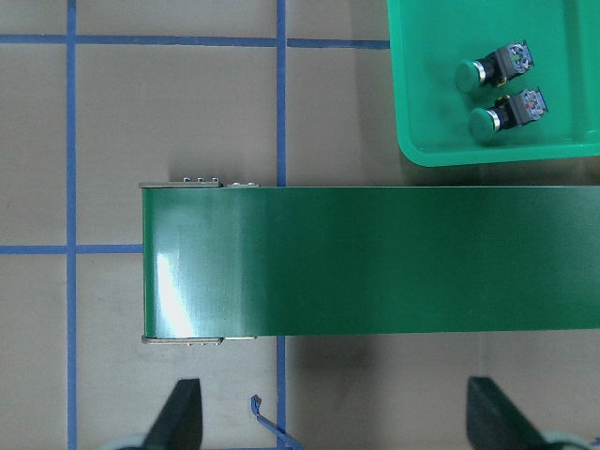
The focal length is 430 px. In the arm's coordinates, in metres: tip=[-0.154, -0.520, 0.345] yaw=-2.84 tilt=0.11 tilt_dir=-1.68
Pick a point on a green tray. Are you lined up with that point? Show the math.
Green tray: at (431, 113)
Going straight down, the gripper lands at: (303, 283)
Offset right in the picture ≈ 0.157 m
Offset up in the picture ≈ 0.189 m
Picture right, in the arm's axes = (cos(yaw), sin(yaw)) = (cos(-2.84), sin(-2.84)) = (-0.955, -0.297)
Picture up, in the arm's axes = (-sin(yaw), cos(yaw)) = (0.297, -0.955)
Move = offset right * picture right + offset up * picture up = 0.157 * (-0.955, -0.297) + 0.189 * (0.297, -0.955) = (-0.094, -0.227) m
New position = tip + move = (-0.154, -0.520) + (-0.094, -0.227) = (-0.248, -0.747) m
Length of the move = sqrt((-0.094)^2 + (-0.227)^2) = 0.246 m
Lined up (within 0.02 m)? 0.246 >= 0.02, so no
